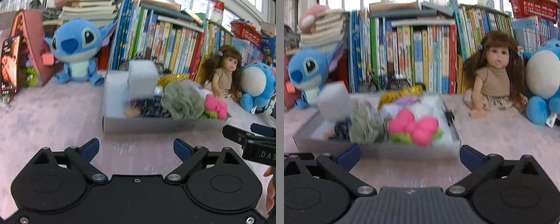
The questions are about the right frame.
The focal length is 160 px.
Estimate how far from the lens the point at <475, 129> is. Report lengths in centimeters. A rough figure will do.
Maybe 32 cm.

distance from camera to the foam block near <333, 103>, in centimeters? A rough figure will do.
Approximately 25 cm.

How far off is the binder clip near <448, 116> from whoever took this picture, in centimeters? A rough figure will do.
Close to 30 cm.

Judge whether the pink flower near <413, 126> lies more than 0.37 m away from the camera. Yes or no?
no

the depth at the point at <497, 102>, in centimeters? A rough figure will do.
Approximately 41 cm.

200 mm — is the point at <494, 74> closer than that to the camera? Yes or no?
no

